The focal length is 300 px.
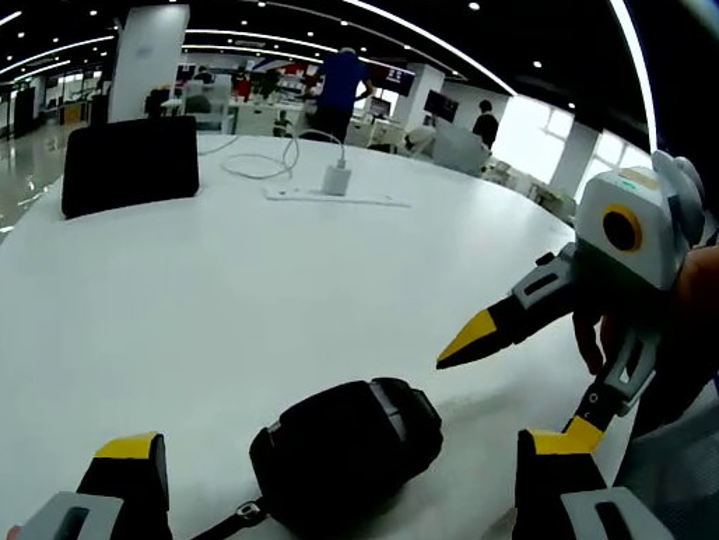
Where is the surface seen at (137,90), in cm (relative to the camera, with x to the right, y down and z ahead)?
(-357.1, -304.2, 316.8)

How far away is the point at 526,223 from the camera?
917 millimetres

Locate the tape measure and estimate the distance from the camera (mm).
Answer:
(346, 456), 89 mm

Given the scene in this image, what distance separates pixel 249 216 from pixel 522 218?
94.2 cm

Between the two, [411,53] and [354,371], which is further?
[411,53]

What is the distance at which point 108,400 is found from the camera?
127mm

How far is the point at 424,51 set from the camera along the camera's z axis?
461.6 centimetres

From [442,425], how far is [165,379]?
0.20 meters

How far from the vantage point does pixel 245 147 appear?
72.4 cm

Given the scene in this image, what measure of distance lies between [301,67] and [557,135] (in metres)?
5.16

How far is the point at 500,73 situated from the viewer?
14.433 feet

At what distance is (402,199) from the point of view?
635mm

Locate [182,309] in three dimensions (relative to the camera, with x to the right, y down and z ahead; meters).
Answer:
(-0.147, 0.031, 0.215)

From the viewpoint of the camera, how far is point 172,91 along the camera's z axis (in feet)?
11.25

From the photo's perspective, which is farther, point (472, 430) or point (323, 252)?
point (323, 252)

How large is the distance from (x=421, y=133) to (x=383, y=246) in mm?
2488

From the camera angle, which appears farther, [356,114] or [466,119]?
[466,119]

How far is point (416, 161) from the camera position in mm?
1238
